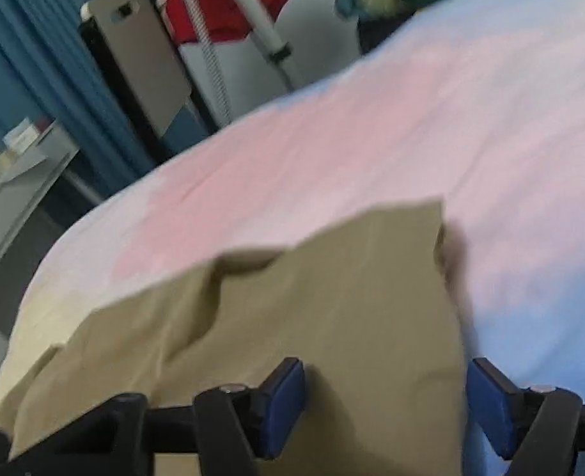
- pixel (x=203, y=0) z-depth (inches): 44.8
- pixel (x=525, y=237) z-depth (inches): 8.3
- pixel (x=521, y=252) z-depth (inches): 8.1
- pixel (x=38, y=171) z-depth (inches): 60.5
